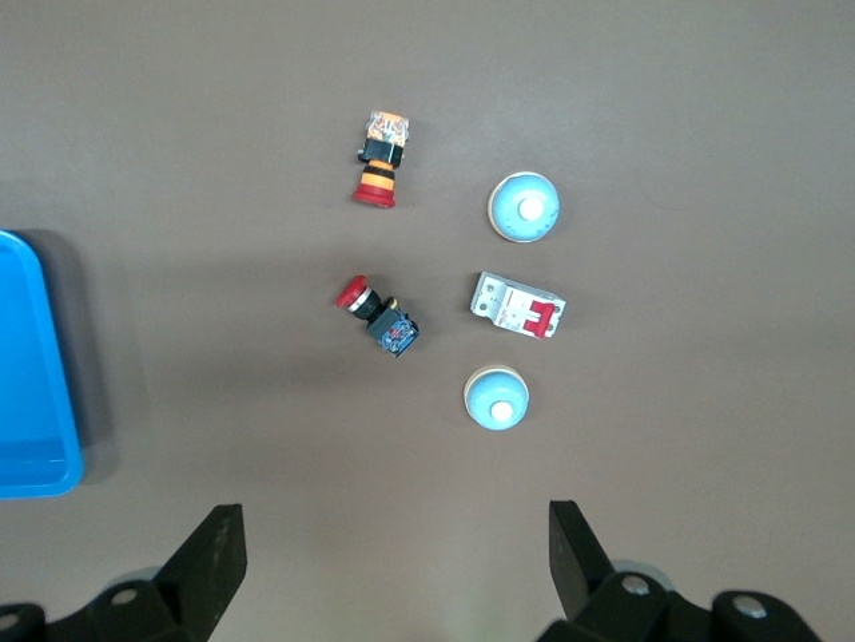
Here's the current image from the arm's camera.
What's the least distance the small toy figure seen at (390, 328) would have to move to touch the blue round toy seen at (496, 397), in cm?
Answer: 6.9cm
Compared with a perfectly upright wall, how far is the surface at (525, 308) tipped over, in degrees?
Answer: 84°
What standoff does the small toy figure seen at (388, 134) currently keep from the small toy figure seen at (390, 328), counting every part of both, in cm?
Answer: 6.4cm
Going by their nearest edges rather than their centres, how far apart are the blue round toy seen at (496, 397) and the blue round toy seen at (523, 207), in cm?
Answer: 12.3cm
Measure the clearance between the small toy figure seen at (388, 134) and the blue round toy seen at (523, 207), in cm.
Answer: 8.3cm
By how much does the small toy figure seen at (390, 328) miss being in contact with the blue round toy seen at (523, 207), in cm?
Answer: 11.1cm
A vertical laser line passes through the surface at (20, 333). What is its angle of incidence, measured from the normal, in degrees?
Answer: 0°
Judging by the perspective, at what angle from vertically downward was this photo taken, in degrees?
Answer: 14°
